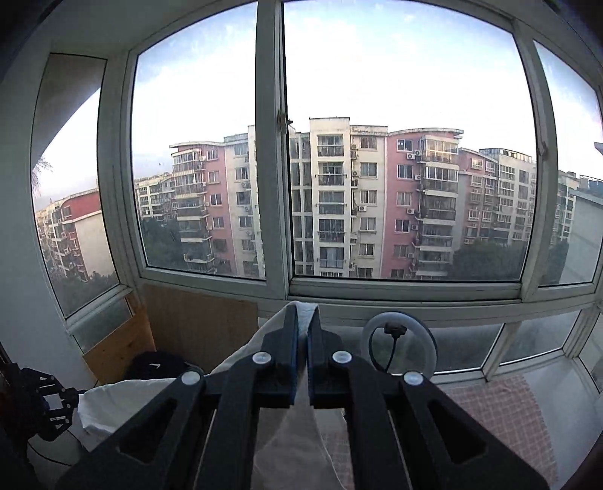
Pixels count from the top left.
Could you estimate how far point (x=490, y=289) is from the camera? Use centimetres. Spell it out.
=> sixty centimetres
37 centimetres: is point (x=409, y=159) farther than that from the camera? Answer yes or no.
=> yes
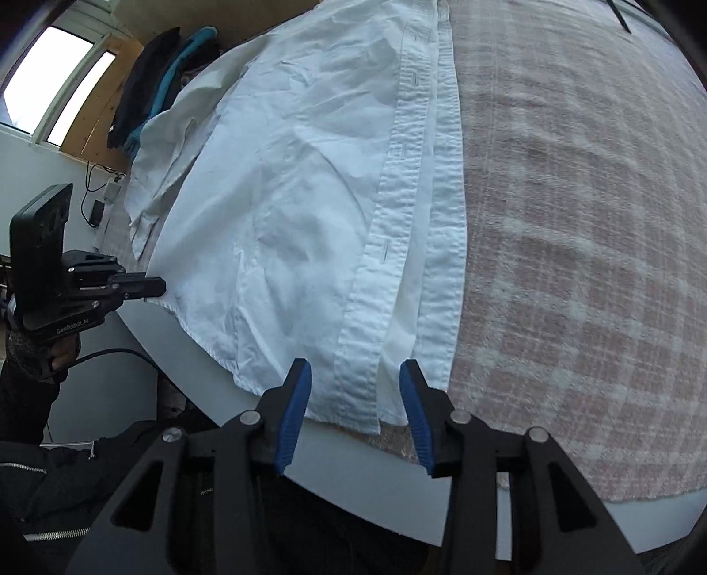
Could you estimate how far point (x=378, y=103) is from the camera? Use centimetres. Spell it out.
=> eighteen centimetres
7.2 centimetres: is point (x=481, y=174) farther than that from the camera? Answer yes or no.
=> yes
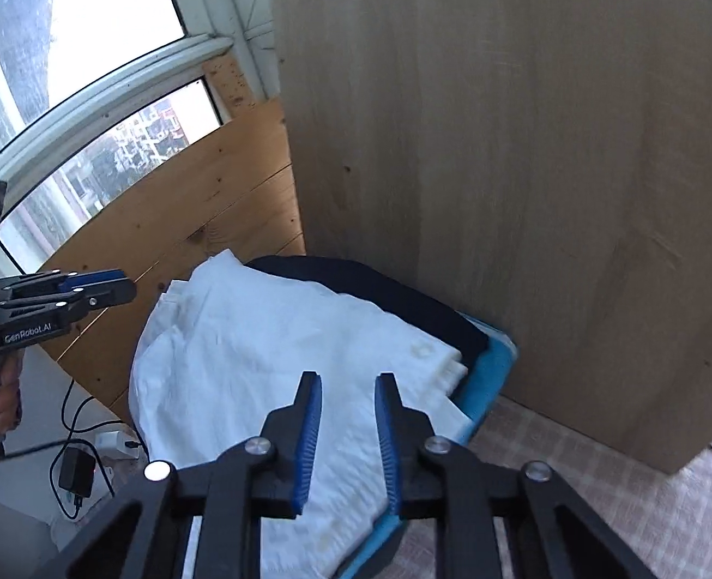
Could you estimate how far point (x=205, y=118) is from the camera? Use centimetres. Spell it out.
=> thirty-eight centimetres
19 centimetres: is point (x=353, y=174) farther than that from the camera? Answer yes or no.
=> yes
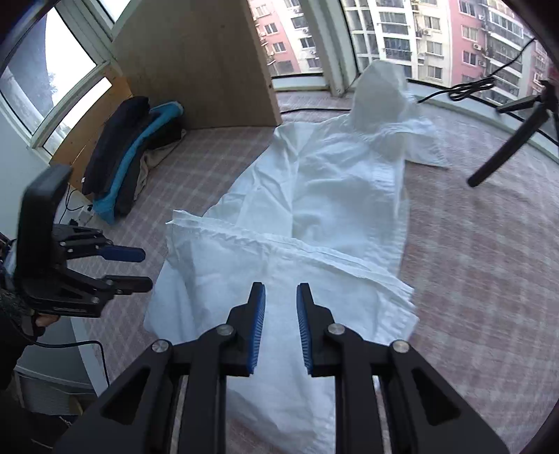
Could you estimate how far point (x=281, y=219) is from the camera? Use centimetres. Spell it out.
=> twenty-two centimetres
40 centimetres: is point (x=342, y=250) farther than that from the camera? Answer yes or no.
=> no
